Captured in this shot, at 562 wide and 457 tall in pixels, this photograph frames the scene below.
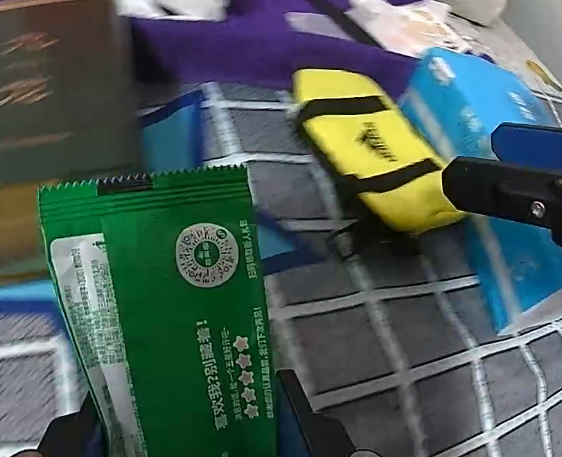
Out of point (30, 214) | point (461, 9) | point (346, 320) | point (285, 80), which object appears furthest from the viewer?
point (461, 9)

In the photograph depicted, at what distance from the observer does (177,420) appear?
0.090 metres

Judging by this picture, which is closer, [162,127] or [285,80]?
[162,127]

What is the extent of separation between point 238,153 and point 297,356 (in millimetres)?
102

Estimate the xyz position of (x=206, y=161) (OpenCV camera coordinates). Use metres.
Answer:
(-0.035, -0.032, 0.201)

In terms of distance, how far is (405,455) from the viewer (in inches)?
5.81

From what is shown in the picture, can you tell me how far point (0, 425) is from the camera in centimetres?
11.0

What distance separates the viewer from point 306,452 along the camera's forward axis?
0.081 metres

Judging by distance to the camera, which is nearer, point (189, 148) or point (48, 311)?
point (48, 311)

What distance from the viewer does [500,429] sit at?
0.544 ft

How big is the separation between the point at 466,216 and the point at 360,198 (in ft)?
0.240

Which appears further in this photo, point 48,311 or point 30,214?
point 48,311

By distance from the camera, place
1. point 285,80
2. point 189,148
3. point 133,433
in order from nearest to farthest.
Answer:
point 133,433 → point 189,148 → point 285,80

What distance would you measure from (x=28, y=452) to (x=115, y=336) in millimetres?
33

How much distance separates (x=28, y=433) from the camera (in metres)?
0.113

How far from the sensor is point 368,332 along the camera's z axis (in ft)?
0.569

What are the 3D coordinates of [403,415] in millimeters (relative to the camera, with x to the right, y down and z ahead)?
(53, 73, 156)

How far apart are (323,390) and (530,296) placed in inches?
4.22

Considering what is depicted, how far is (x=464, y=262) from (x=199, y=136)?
0.154 m

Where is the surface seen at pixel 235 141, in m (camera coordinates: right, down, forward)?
(-0.022, -0.044, 0.212)

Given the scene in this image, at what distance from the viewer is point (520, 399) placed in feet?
0.580

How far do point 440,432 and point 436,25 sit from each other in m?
0.305

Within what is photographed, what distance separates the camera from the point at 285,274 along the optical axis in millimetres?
179
